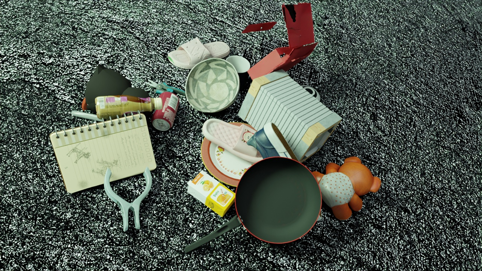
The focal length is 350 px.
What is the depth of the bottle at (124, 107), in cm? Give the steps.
Edge pixels: (95, 108), (162, 103)
Physical span across the view ≈ 17.5 cm
Apparent span = √((162 - 95)² + (108 - 103)²) = 67 px
Distance from the camera = focal length × physical span / apparent span = 350 × 17.5 / 67 = 91.4 cm
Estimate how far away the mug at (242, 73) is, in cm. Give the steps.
Edge pixels: (229, 56), (244, 88)
Physical span across the view ≈ 11.9 cm
Apparent span = √((244 - 229)² + (88 - 56)²) = 35 px
Distance from the camera = focal length × physical span / apparent span = 350 × 11.9 / 35 = 119.0 cm
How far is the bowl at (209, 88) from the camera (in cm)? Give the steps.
Edge pixels: (212, 57), (212, 112)
Physical span across the view ≈ 17.6 cm
Apparent span = 112 - 57 = 55 px
Distance from the camera = focal length × physical span / apparent span = 350 × 17.6 / 55 = 112.0 cm
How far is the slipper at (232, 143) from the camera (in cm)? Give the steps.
Edge pixels: (202, 128), (262, 158)
Physical span across the view ≈ 19.6 cm
Apparent span = √((262 - 202)² + (158 - 128)²) = 67 px
Distance from the camera = focal length × physical span / apparent span = 350 × 19.6 / 67 = 102.4 cm
